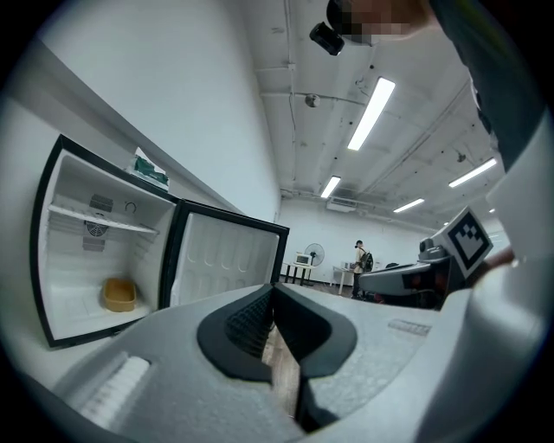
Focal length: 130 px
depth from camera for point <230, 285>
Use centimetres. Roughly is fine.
43 centimetres
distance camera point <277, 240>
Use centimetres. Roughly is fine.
50 centimetres
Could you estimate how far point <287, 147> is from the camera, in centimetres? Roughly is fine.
247 centimetres
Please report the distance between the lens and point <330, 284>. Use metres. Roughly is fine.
4.10 metres
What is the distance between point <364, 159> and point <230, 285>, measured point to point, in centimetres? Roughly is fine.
350 centimetres
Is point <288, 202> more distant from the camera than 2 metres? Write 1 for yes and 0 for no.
1
